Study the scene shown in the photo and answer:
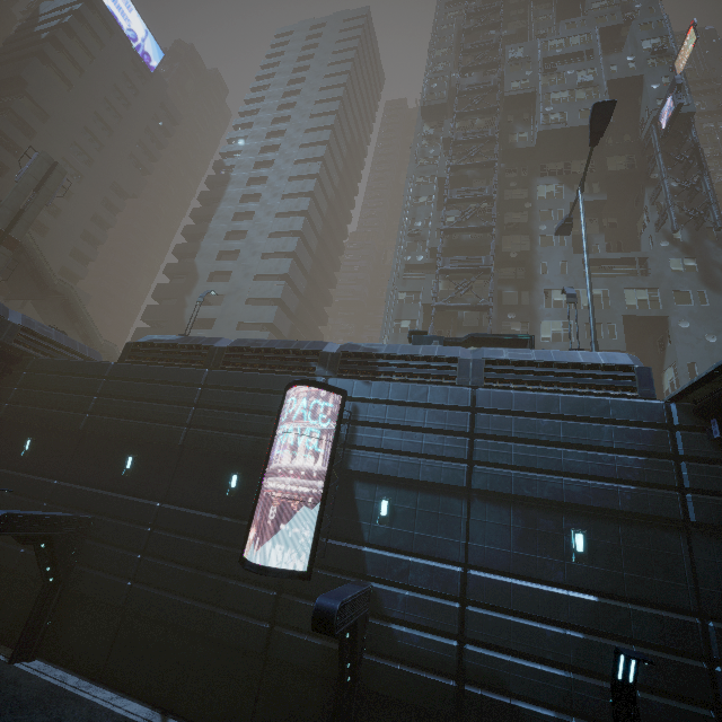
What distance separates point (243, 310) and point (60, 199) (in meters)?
30.4

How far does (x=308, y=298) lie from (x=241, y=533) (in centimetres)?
3276

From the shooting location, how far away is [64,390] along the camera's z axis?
18922mm

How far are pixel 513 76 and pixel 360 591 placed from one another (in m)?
48.3

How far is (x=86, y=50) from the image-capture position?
156 feet

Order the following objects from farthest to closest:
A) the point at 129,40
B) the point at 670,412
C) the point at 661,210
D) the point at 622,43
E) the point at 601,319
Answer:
the point at 129,40 → the point at 622,43 → the point at 661,210 → the point at 601,319 → the point at 670,412

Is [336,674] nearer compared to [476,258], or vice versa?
[336,674]

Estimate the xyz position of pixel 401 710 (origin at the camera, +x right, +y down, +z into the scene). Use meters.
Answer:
(1.14, 9.96, 10.30)

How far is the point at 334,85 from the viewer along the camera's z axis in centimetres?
5134

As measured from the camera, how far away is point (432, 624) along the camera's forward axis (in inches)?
424

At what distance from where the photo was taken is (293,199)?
42906 mm

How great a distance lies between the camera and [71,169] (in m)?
46.7

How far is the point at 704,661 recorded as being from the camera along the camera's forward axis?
9211 mm

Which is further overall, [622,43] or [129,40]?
[129,40]

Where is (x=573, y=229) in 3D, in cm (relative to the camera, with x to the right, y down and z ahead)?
(1972, -1218, 3347)

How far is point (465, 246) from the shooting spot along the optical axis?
32031 mm

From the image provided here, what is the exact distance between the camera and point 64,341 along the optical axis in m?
22.8

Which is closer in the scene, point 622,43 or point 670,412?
point 670,412

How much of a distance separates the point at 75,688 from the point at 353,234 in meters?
78.1

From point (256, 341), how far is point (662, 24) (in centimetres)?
5068

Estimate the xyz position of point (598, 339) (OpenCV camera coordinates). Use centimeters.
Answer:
(1786, -165, 2716)

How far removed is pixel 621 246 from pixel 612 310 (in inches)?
460

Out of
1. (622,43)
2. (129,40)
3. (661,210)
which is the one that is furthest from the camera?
(129,40)
